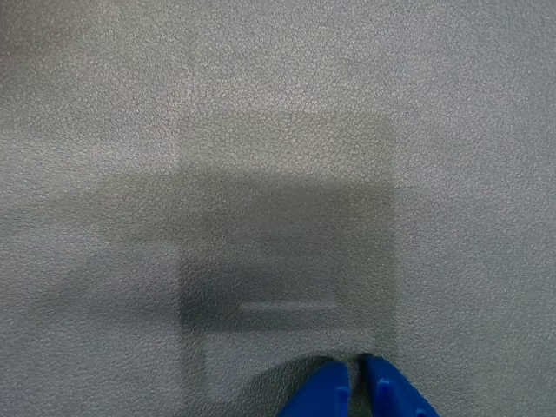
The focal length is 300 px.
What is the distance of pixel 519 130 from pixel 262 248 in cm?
8.4

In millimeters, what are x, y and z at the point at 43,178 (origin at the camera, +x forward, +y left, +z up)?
(82, 63, 9)

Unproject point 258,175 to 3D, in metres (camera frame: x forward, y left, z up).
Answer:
(0.085, 0.005, 0.011)

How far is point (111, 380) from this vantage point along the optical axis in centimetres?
8.3

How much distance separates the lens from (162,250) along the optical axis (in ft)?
0.27

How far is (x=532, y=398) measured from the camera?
9.0cm

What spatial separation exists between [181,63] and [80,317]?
0.07 metres

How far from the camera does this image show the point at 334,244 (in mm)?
86

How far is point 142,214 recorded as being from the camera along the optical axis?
0.08 m

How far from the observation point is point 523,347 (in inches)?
3.54

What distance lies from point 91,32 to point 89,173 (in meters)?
0.04

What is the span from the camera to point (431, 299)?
0.09 m

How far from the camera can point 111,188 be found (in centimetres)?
8.3

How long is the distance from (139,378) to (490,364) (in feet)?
0.33

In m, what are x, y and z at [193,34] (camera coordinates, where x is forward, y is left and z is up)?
(0.084, 0.023, 0.050)

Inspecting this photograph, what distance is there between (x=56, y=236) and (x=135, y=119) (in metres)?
0.04

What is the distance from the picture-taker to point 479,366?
89 mm
